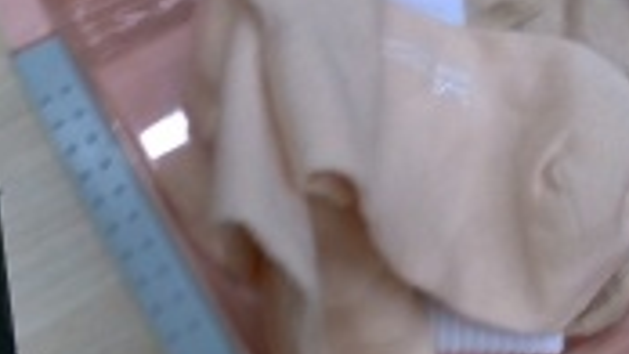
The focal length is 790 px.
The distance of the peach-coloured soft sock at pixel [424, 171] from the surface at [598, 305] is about 6.5cm.
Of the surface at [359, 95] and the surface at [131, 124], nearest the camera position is the surface at [359, 95].
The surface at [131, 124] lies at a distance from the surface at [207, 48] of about 4.2cm.
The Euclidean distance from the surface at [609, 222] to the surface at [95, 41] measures 16.2cm.
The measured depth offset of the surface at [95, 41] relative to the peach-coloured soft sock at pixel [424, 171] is 3.3cm.
